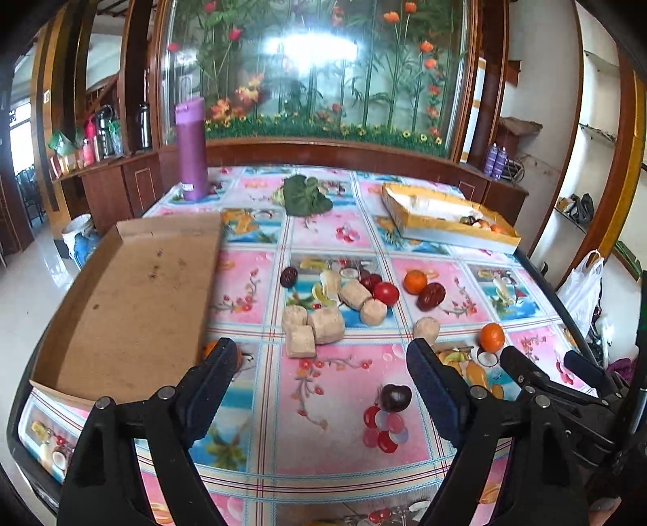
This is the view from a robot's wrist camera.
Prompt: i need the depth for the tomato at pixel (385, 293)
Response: Roughly 271 millimetres

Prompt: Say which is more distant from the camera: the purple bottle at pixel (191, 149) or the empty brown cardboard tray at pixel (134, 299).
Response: The purple bottle

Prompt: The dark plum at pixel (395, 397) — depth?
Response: Roughly 178 millimetres

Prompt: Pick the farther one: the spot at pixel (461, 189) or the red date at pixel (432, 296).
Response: The spot at pixel (461, 189)

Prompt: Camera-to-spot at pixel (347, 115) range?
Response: Roughly 1182 millimetres

